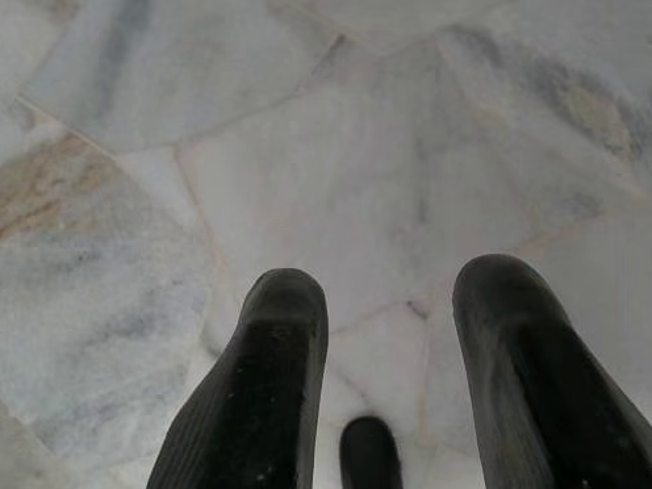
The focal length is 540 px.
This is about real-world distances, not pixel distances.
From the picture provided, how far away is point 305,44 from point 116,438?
570 millimetres

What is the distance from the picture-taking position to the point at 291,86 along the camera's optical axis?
73.7 cm

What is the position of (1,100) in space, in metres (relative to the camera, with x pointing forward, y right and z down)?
(0.773, -0.447, -0.199)

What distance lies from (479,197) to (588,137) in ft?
0.559

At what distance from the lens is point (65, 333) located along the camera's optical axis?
0.695 m

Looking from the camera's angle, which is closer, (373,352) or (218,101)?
(373,352)

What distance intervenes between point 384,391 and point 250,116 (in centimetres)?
40.1

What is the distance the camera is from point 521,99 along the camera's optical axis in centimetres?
71.2

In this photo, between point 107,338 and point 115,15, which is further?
point 115,15

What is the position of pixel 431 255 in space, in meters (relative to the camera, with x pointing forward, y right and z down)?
(0.677, 0.136, 0.015)

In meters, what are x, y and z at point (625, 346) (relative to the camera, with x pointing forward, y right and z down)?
(0.643, 0.376, 0.128)

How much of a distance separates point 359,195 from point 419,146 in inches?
4.09

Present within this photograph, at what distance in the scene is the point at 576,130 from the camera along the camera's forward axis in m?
0.698

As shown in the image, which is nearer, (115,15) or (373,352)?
(373,352)

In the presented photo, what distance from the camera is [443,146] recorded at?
27.75 inches

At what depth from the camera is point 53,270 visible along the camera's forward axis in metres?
0.714

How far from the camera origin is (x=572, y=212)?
2.221 feet

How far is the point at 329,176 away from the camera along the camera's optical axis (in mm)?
707

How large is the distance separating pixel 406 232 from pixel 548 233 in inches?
7.20

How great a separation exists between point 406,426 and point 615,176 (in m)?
0.423

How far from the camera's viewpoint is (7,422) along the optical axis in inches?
26.76
